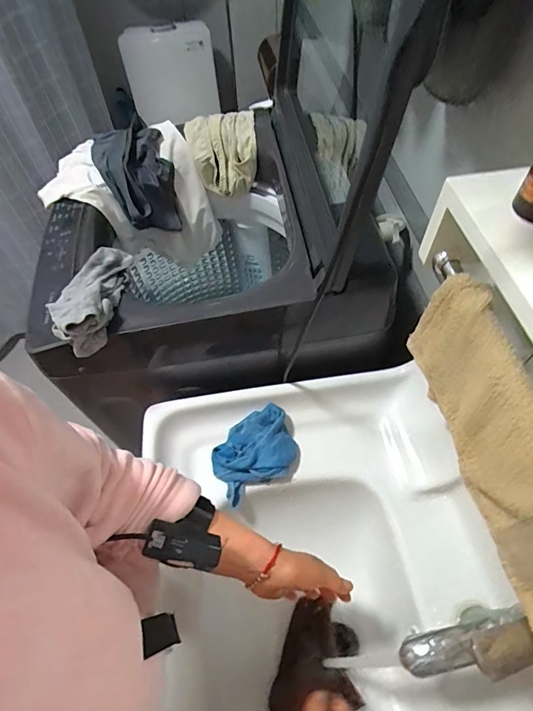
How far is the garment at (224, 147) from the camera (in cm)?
87.9
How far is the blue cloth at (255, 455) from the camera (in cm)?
62.0
